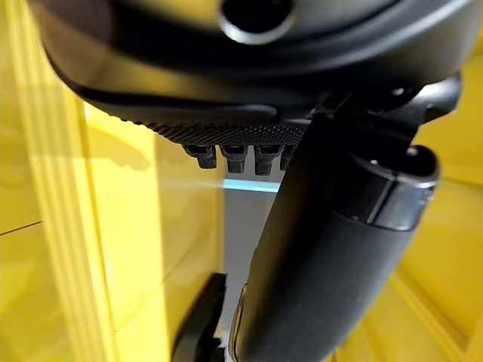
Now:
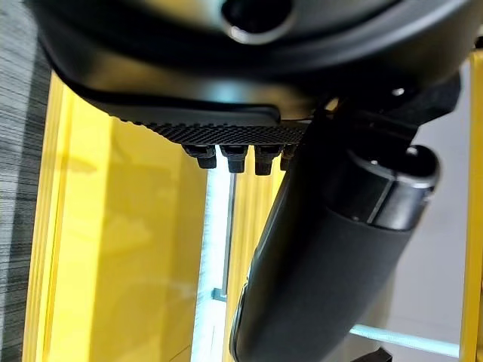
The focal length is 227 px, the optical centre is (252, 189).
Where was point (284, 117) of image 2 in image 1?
on the gripper
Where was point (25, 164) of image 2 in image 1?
out of view
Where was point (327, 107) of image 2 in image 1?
on the gripper
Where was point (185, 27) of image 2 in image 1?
on the gripper
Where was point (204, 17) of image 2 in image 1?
moved
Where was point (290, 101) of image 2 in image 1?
on the gripper
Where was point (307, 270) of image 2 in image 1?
on the gripper
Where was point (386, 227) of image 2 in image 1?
on the gripper
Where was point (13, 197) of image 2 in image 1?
out of view
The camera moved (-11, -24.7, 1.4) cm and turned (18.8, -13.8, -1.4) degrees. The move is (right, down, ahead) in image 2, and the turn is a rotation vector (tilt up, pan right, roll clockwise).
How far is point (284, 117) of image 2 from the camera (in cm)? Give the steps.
Same point in image 1: it moves with the camera, so can't triangulate
Estimated depth ≈ 6.1 cm
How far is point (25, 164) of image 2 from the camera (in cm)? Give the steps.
Same point in image 1: out of view, so can't triangulate
Estimated depth ≈ 52.1 cm
